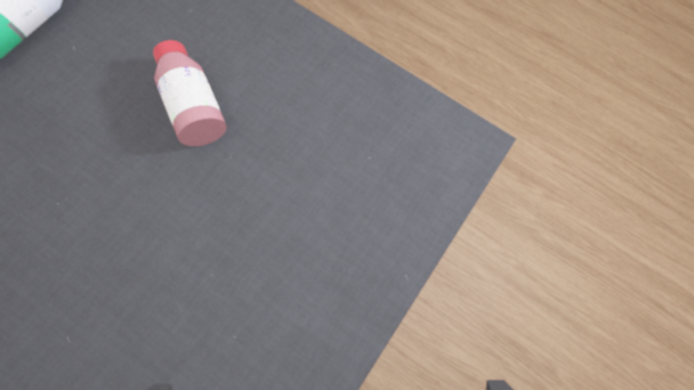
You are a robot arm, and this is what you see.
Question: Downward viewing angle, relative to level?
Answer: 71 deg

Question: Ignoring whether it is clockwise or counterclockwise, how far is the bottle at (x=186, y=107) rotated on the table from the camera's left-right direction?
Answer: 65 deg

